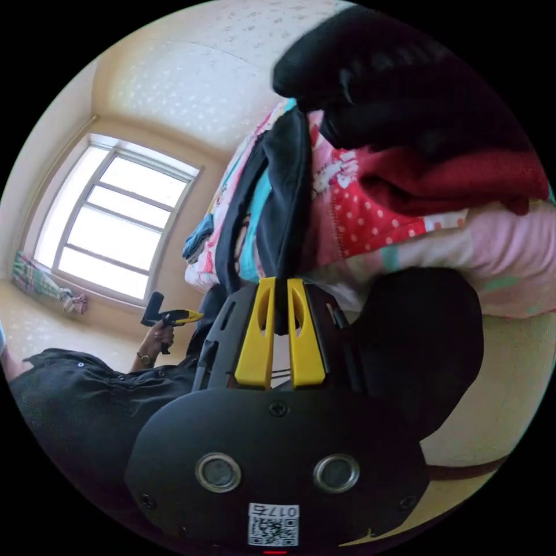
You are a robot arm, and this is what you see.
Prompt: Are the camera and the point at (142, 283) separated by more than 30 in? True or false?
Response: True.

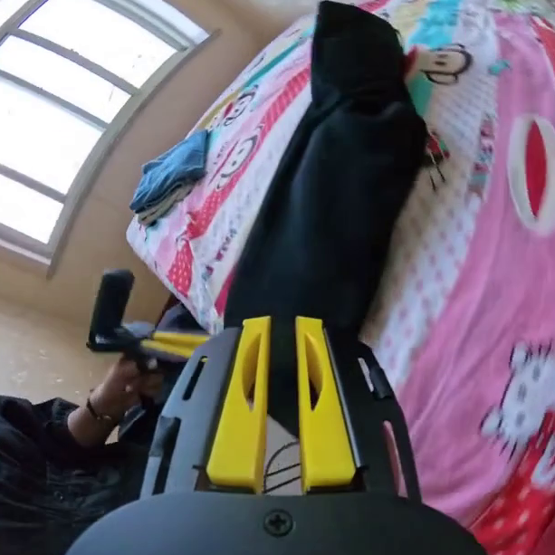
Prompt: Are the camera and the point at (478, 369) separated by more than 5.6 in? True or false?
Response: True.

